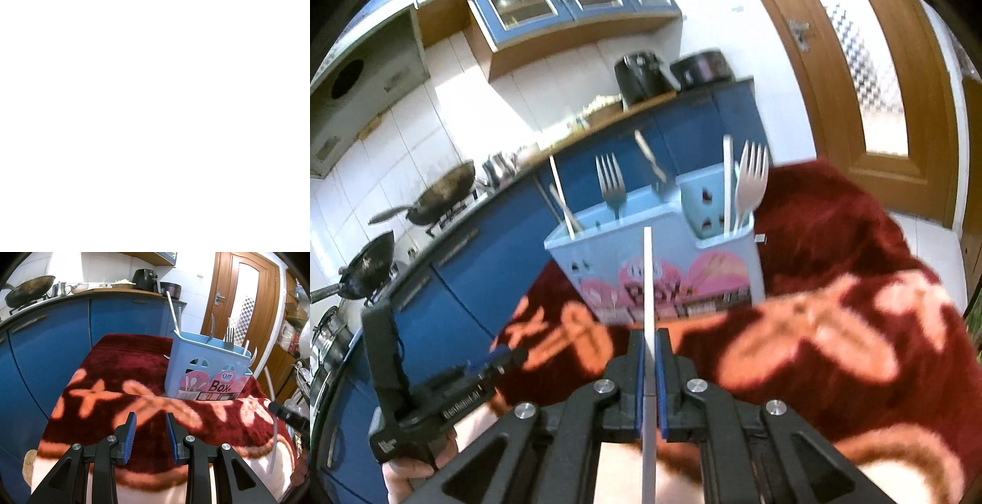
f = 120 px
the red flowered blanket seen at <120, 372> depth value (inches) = 10.2
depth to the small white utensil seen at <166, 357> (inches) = 12.7
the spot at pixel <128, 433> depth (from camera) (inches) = 3.5
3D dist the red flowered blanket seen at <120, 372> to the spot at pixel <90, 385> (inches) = 2.9
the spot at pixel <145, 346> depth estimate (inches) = 14.4
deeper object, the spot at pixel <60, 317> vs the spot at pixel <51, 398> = spot at pixel <51, 398>
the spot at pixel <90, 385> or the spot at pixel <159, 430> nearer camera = spot at pixel <159, 430>
